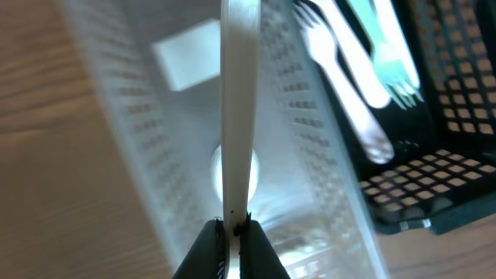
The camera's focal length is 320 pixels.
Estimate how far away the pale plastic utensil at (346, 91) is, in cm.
28.1
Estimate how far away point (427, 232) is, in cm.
29.5
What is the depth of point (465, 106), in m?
0.244
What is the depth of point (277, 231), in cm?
29.1
